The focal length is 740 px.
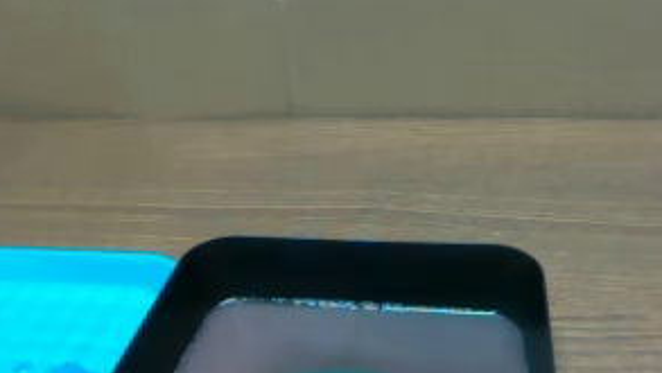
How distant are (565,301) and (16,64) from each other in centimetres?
54.7

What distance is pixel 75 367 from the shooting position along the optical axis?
38.0 cm

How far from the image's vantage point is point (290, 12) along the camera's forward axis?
60.5 centimetres

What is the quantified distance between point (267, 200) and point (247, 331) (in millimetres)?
147

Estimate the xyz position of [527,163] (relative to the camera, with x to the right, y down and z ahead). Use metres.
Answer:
(0.144, -0.017, 0.541)

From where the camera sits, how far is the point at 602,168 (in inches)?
20.67

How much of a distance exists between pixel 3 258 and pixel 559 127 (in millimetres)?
422

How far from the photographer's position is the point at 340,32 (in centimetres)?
60.6

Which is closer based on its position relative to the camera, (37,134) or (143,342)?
(143,342)

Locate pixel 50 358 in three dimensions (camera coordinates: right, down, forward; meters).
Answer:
(-0.148, 0.090, 0.389)

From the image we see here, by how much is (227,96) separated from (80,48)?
0.145 m

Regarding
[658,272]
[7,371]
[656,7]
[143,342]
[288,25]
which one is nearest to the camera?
[143,342]

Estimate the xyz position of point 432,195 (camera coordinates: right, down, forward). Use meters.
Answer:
(0.070, 0.006, 0.513)

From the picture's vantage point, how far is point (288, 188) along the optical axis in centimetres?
54.1

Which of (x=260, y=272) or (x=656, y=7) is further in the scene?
(x=656, y=7)

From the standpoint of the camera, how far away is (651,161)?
529 millimetres

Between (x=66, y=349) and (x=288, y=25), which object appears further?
(x=288, y=25)

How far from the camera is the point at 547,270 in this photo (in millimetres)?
427

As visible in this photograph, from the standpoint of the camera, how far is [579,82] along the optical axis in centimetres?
58.9

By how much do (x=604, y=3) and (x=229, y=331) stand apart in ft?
1.226

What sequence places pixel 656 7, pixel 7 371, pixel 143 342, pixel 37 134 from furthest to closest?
1. pixel 37 134
2. pixel 656 7
3. pixel 7 371
4. pixel 143 342

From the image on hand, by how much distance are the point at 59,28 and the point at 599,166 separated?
0.477 meters

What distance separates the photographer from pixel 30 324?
41.7cm
